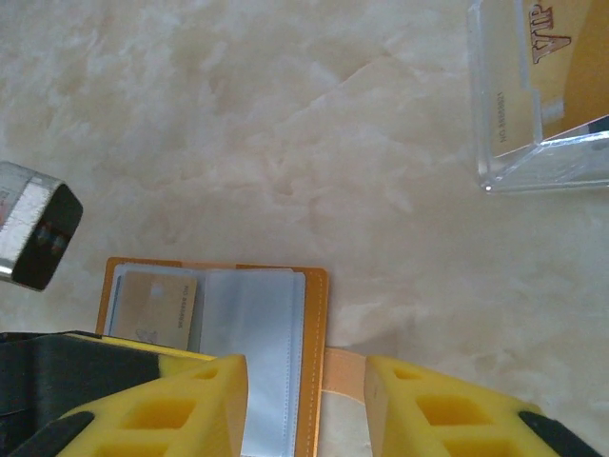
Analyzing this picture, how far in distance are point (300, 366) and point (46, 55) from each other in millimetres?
379

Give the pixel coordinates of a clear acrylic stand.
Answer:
[537,105]

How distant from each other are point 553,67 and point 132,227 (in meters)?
0.259

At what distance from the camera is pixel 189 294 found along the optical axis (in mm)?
221

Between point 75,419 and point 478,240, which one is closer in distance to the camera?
point 75,419

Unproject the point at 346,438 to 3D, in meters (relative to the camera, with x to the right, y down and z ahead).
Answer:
(0.021, 0.101, 0.182)

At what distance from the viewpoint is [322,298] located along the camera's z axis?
0.196m

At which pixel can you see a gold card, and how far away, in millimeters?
(157, 306), 228 millimeters

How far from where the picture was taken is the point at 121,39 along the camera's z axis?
0.315 meters

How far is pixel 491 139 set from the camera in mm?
180

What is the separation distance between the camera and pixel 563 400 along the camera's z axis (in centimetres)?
15.2

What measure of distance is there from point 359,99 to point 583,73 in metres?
0.108

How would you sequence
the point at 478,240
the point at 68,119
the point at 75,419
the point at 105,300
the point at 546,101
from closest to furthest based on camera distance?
1. the point at 75,419
2. the point at 546,101
3. the point at 478,240
4. the point at 105,300
5. the point at 68,119

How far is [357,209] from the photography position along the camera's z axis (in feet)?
0.668

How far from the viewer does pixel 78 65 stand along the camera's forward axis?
332 mm

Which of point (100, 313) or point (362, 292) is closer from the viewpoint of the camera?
point (362, 292)

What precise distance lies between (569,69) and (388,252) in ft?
0.351

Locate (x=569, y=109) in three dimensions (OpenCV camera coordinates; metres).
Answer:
(0.103, -0.048, 0.144)

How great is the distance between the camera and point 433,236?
18.5 centimetres
